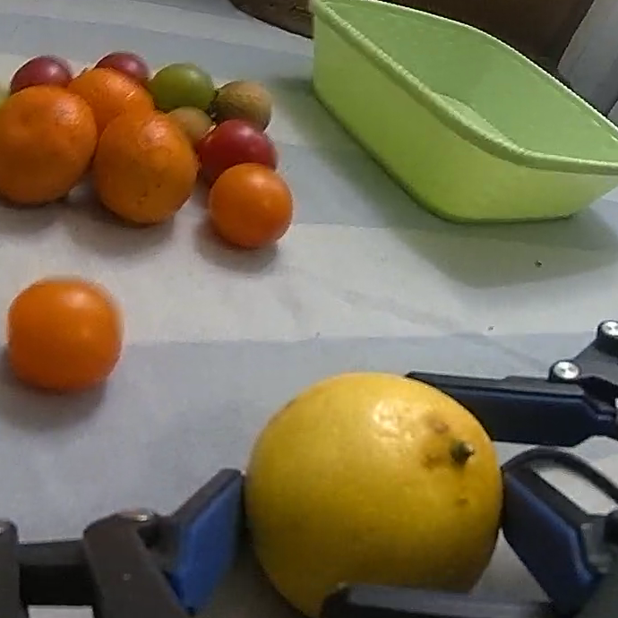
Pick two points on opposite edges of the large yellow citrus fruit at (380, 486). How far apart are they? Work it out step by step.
True span ≈ 5.3 cm
Opposite edges: (245, 513), (497, 463)
Apparent span = √((497 − 245)² + (513 − 463)²) = 257 px
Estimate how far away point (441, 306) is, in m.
0.265
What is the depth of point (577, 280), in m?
0.335
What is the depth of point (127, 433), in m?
0.165
